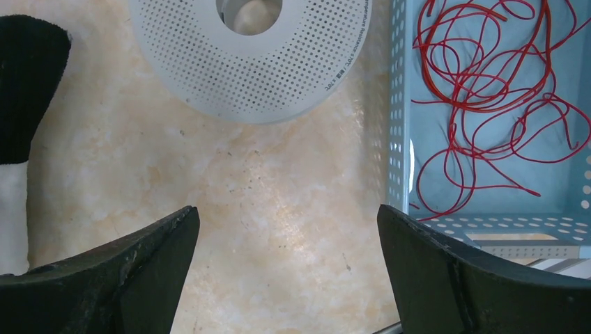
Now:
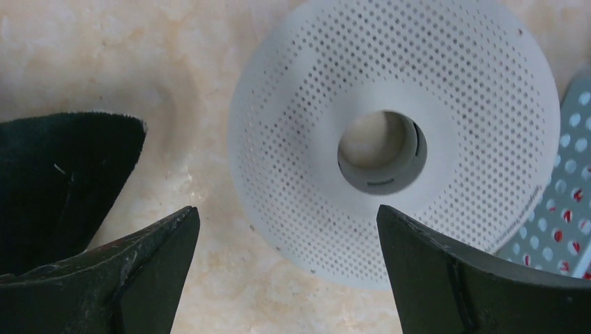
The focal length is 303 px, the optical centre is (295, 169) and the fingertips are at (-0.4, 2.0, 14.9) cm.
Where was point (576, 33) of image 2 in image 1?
out of view
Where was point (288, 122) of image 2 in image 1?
out of view
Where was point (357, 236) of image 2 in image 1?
[247, 71]
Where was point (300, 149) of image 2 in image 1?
[187, 9]
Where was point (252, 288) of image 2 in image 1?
[193, 195]
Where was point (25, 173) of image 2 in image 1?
out of view
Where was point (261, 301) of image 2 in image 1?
[203, 207]
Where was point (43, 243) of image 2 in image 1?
out of view
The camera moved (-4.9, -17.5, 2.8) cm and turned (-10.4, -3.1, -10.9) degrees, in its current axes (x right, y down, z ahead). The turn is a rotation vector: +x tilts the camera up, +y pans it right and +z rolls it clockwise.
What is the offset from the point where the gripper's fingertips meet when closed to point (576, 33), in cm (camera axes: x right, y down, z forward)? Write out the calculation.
Same point in image 1: out of view, so can't triangulate
Depth by eye: about 21.2 cm
Right of the camera: about 19.9 cm
Down from the camera: about -9.6 cm
Offset = (right, down, depth) - fingertips = (19.9, -9.6, 21.2) - (-0.4, 2.0, 14.9) = (20.3, -11.6, 6.3) cm
Would the fingertips close on that exact spot? no
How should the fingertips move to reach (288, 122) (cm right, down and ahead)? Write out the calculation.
Same point in image 1: out of view, so can't triangulate
Depth by eye: about 18.8 cm
Right of the camera = (x - centre x) * depth / focal length = (288 - 295) * 18.8 / 303 = -0.4 cm
Down from the camera = (y - centre y) * depth / focal length = (122 - 169) * 18.8 / 303 = -2.9 cm
Offset = (right, down, depth) - fingertips = (-0.4, -2.9, 18.8) - (-0.4, 2.0, 14.9) = (0.0, -4.9, 3.9) cm
Would the fingertips close on that exact spot? no
